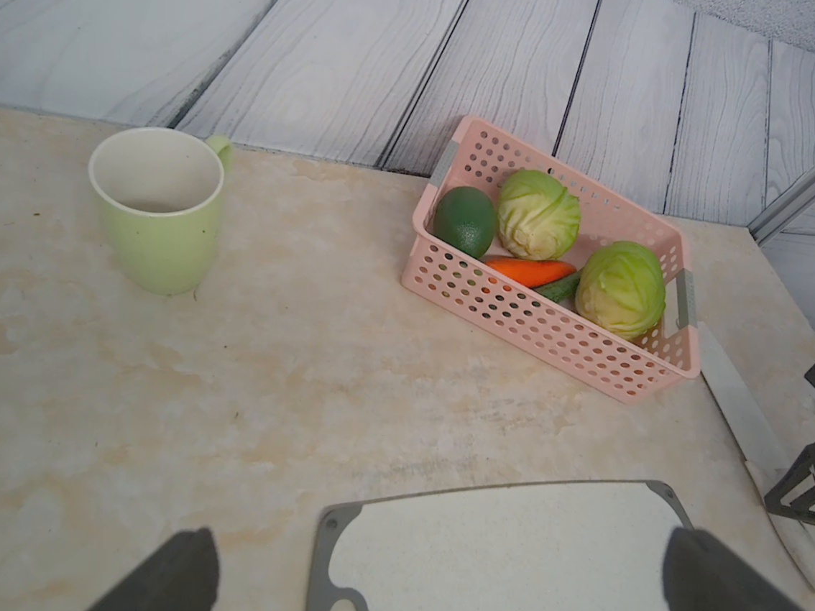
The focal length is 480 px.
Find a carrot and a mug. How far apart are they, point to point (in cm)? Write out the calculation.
Carrot: pixel (537, 272), depth ≈ 51.0 cm
Mug: pixel (159, 170), depth ≈ 36.0 cm
Gap in the image plane ≈ 32.6 cm
Depth gap = 51.0 − 36.0 = 15.0 cm
Total distance = √(gap in the image plane² + depth gap²) = √(32.6² + 15.0²) = 35.9 cm
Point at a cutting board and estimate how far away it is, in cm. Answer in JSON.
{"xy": [489, 578], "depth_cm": 34.5}
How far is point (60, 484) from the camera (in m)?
0.292
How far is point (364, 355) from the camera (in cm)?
41.2
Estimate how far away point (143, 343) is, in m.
0.354
